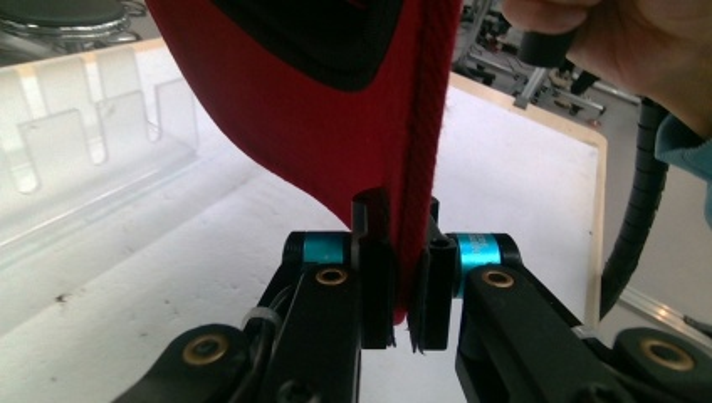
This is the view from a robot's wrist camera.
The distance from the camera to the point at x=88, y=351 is 17.6 centimeters.
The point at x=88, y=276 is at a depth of 20.5 centimeters.
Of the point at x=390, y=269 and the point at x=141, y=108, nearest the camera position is the point at x=390, y=269.
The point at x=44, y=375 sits 16.6 centimeters from the camera.
